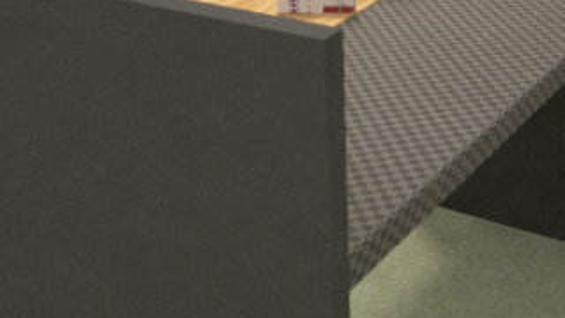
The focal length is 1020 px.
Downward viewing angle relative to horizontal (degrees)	28°
